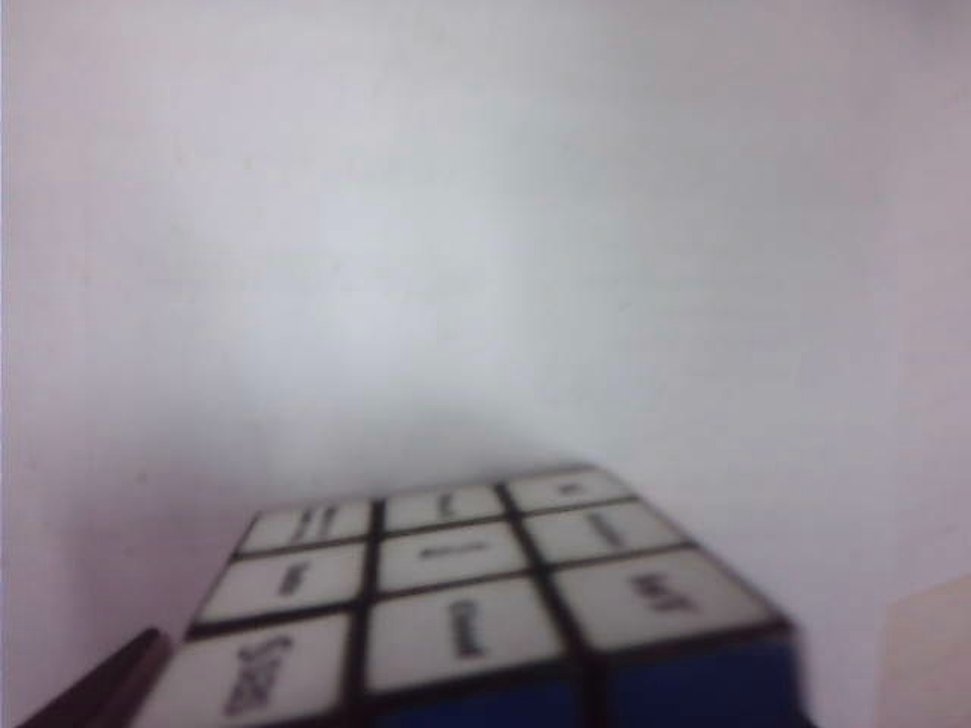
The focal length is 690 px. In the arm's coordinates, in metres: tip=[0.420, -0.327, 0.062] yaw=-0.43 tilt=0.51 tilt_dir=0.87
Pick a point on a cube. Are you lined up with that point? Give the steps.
Cube: pixel (471, 601)
Spot straight below the gripper: (424, 592)
Offset right in the image ≈ 0.001 m
Offset up in the image ≈ 0.016 m
Image right, in the arm's axes = (cos(yaw), sin(yaw)) = (cos(-0.43), sin(-0.43)) = (0.909, -0.417)
Image up, in the arm's axes = (-sin(yaw), cos(yaw)) = (0.417, 0.909)
Move = offset right × image right + offset up × image up = 0.001 × (0.909, -0.417) + 0.016 × (0.417, 0.909) = (0.008, 0.014) m
New position = tip + move = (0.420, -0.327) + (0.008, 0.014) = (0.428, -0.313) m
Distance to move = √(0.008² + 0.014²) = 0.016 m
Lined up (within 0.02 m)? 0.016 < 0.02, so yes
